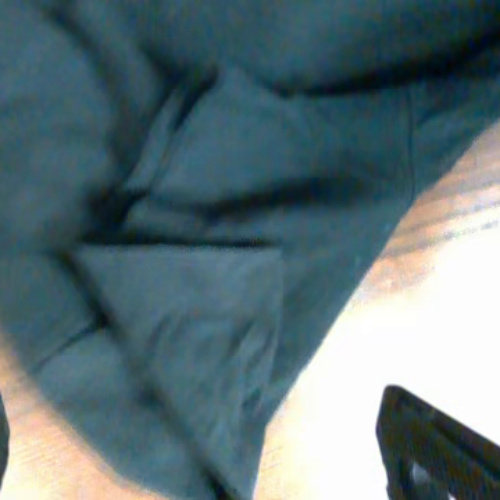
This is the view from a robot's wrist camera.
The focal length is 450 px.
Question: As seen by the hand camera, should the hand move up or down to line up on the fabric at [189, 147]?
Answer: up

Question: The fabric at [189, 147] — how far ahead of the fingertips along the approach axis?
Answer: 13 centimetres

